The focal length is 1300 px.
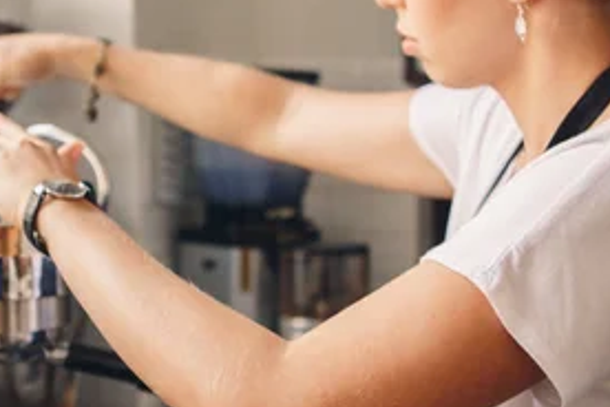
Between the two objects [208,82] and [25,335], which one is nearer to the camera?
[25,335]

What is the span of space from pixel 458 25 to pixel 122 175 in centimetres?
102

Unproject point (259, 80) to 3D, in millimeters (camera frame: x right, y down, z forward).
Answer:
(-50, -134, 1433)

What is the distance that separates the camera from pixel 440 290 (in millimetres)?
831

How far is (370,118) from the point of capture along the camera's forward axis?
1389mm

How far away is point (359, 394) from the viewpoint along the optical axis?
2.73 feet

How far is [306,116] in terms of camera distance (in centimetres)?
142

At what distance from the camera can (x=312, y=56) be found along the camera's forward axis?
229cm

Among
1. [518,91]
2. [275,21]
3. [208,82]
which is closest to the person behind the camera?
[518,91]

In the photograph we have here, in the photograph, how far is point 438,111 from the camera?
1336 millimetres

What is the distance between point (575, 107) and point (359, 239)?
1.29 meters

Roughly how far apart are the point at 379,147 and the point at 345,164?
0.05 m

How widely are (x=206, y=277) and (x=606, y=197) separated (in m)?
1.20

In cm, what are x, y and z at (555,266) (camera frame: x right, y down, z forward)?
(16, 4, 83)

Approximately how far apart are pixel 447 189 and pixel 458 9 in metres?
0.45

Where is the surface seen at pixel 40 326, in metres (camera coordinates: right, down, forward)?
(-0.22, 0.10, 1.09)

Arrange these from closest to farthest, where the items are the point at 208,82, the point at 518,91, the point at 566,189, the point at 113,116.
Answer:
the point at 566,189
the point at 518,91
the point at 208,82
the point at 113,116

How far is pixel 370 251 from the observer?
88.0 inches

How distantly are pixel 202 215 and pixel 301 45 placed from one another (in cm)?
39

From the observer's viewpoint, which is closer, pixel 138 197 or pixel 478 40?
pixel 478 40

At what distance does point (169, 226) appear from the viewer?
2.03m

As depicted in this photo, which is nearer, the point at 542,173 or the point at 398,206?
the point at 542,173

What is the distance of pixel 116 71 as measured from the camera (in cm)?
142
